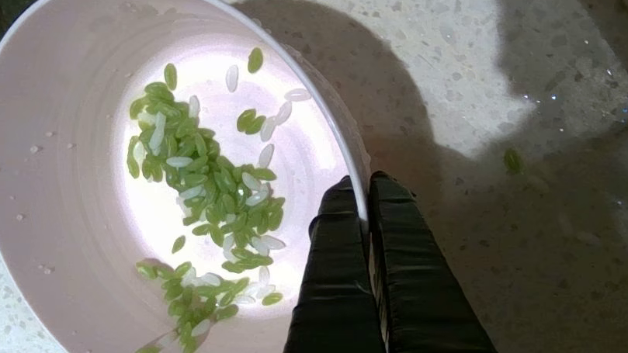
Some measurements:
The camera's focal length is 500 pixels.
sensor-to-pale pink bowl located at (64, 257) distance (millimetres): 160
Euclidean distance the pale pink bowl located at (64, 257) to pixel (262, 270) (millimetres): 63
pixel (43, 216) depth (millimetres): 159
